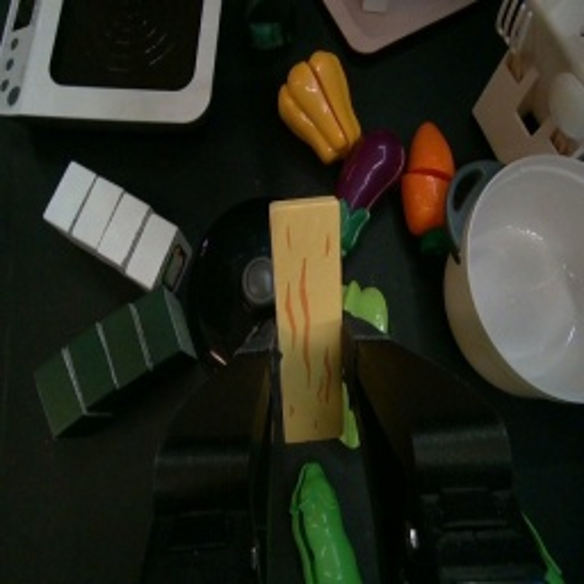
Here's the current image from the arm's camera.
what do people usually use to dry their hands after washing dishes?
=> a kitchen towel
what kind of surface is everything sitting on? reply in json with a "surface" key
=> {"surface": "plain black or very dark surface"}
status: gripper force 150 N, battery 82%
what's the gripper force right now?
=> the gripper force is 150 N.
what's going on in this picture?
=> a black gripper is holding a flat yellowish block with orange streaks above a dark surface scattered with toy vegetables and kitchen items.
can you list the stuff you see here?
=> there's a yellowish streaked block in a gripper, a white block and a dark green block with segments, a yellow pepper, an eggplant, an orange carrot-like toy, some green toy veggies, a round black item, a white pot and a white appliance.
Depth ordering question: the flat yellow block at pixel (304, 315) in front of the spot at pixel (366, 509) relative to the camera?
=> Yes.
